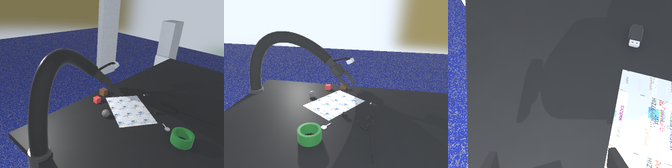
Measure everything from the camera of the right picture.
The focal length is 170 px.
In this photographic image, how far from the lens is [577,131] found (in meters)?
0.190

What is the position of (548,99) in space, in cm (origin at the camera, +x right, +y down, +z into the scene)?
(-1.5, 1.9, 21.0)

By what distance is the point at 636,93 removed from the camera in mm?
213

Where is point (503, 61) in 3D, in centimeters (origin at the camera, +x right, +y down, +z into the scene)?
(-8.4, -3.4, 24.0)

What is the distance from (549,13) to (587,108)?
18.4 cm

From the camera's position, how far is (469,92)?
21.5 cm

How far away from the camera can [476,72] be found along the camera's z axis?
0.230 meters

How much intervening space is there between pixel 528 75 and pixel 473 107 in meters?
0.081

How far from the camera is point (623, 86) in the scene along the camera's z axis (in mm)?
218

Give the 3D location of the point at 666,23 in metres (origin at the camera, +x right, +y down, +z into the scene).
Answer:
(0.169, -0.097, 0.274)

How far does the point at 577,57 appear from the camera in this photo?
24.2cm

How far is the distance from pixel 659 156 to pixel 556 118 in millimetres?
114

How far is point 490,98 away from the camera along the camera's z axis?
0.210 m

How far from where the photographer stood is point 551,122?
0.640 feet

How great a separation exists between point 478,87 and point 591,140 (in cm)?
16.0

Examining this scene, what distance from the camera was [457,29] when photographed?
118.8 cm
